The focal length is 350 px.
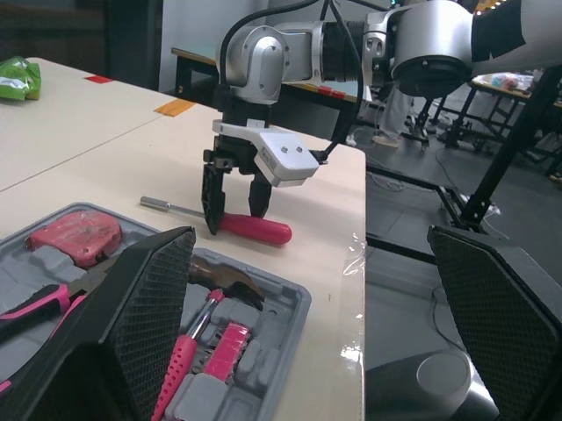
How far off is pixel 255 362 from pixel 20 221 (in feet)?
0.857

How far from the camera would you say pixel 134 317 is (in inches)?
2.49

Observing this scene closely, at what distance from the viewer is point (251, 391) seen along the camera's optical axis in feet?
0.731

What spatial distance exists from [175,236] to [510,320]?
0.248 ft

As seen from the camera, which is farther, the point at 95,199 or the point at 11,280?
the point at 95,199

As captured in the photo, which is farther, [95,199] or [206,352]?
[95,199]

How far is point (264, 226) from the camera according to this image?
0.374 meters

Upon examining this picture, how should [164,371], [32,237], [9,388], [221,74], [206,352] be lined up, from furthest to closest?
[221,74] > [32,237] > [206,352] > [9,388] > [164,371]

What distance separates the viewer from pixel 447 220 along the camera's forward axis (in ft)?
6.897

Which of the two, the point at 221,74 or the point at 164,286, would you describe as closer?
the point at 164,286

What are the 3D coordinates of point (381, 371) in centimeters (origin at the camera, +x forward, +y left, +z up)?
(41.8, -11.8, -19.9)

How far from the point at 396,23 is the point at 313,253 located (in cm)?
24.5

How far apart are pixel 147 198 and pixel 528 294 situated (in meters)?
0.381

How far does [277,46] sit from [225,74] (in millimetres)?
55

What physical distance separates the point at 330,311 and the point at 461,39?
26.8cm

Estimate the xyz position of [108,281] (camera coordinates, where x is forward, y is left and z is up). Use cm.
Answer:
(6.6, 3.4, -1.4)

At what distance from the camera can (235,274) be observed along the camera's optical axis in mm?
296

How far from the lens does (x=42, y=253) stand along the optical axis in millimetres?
270

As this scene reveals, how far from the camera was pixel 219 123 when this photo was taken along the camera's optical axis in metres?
0.327

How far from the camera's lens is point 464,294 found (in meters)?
0.083

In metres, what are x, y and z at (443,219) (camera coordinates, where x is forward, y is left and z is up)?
(2.099, -0.965, -0.070)

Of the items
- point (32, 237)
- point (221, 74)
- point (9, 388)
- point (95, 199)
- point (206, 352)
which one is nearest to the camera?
point (9, 388)

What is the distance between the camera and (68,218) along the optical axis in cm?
30.5
